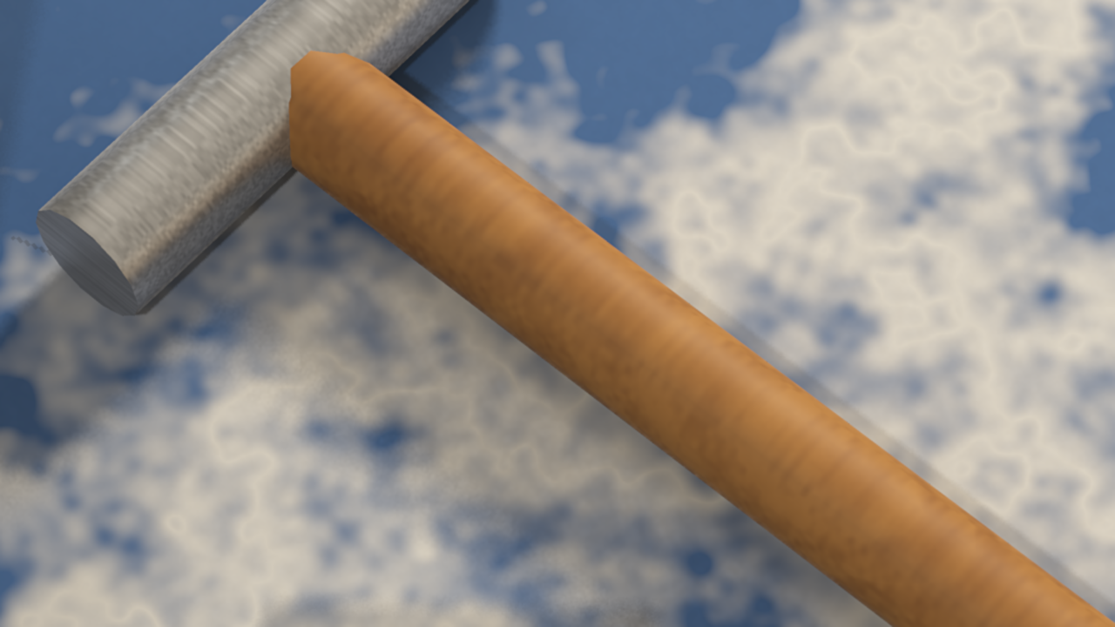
Query: What's the camera depth reading for the surface at (226, 602)?
Result: Somewhere near 0.869 meters.
Query: please estimate depth for the surface at (642, 183)
Result: 0.914 meters from the camera.
Query: Is the surface at (974, 288) more distant from the camera than 1.6 meters? Return a boolean.
Result: false
Query: Judge whether the surface at (88, 537) lies more than 2 meters away from the camera. Return a boolean.
Result: false
Query: Judging from the image, how far is the surface at (88, 537) from the surface at (675, 617)?
Result: It comes to 0.111 meters.
Query: Please determine how far apart the surface at (974, 288) and the surface at (792, 125) are.
Result: 0.050 meters
